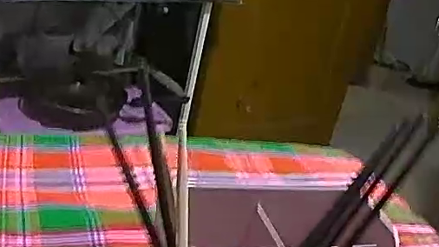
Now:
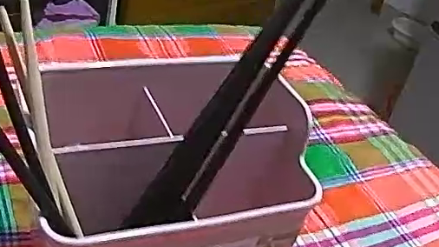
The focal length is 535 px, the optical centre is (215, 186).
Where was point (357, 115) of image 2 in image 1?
[423, 236]
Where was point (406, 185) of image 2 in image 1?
out of view
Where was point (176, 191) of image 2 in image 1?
out of view
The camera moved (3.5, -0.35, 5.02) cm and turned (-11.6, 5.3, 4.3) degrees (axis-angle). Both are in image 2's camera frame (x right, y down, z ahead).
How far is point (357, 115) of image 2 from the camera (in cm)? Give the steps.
Match in image 1: (423, 236)
Lens distortion: too large to triangulate
Estimated depth ≈ 56.2 cm
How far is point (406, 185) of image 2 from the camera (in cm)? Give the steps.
Match in image 1: out of view, so can't triangulate
Estimated depth ≈ 48.7 cm
